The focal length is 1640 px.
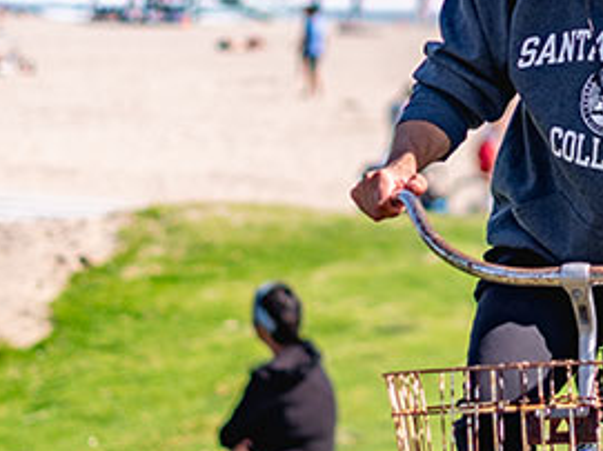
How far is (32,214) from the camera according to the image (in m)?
12.0

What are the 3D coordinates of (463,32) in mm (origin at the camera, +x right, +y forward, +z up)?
(323, 3267, 388)

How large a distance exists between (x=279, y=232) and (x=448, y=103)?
8.98 meters

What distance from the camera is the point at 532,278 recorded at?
9.09 ft

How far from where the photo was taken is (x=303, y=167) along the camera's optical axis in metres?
21.1

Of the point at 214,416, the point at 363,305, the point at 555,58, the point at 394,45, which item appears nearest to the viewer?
the point at 555,58

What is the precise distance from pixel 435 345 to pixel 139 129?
10.6 metres

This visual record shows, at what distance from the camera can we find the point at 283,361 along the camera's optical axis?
6617 millimetres

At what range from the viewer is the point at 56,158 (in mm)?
13796

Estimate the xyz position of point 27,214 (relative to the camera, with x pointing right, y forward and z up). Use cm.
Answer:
(-188, 1185, 9)

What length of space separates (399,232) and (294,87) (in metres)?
20.0

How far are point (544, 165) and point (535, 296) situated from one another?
28 cm

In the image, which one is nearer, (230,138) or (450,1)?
(450,1)

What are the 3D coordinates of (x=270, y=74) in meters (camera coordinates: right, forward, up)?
(-0.63, 33.78, 3.09)

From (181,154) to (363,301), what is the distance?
32.5 feet

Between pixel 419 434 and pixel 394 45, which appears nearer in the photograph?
pixel 419 434

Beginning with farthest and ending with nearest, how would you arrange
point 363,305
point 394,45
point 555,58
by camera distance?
point 394,45, point 363,305, point 555,58

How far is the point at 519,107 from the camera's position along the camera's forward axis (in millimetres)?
3332

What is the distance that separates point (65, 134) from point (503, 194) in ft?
38.1

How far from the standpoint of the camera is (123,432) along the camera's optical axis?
27.5ft

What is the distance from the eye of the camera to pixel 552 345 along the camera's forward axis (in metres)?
3.14

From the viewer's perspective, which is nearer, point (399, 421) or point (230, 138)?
point (399, 421)

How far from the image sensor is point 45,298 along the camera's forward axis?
1024 centimetres
